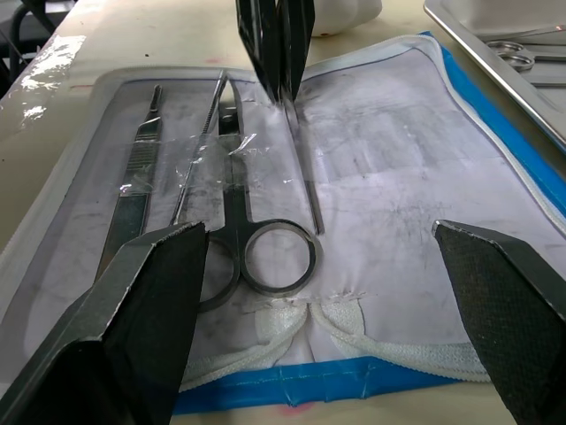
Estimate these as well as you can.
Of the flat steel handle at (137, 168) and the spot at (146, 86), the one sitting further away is the spot at (146, 86).
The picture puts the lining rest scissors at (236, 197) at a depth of 116 millimeters.
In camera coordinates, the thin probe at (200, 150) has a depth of 130 millimeters.
